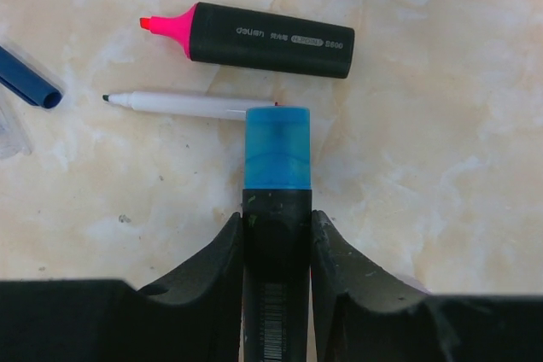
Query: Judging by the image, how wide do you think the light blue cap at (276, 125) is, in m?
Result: That'd be about 0.025 meters.
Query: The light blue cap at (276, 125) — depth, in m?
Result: About 0.140 meters.
